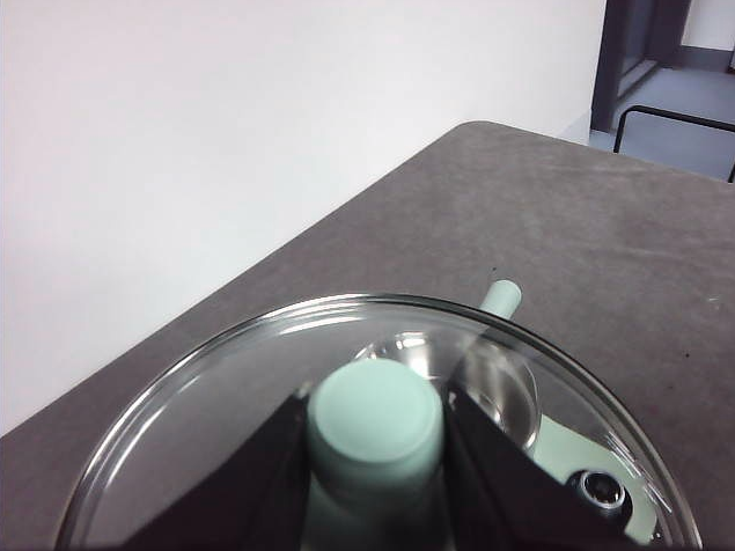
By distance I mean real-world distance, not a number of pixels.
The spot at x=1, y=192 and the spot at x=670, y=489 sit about 575 mm from each other.
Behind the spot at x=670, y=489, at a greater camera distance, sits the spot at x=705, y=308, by 482 mm.
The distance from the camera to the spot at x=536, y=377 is 171 mm.
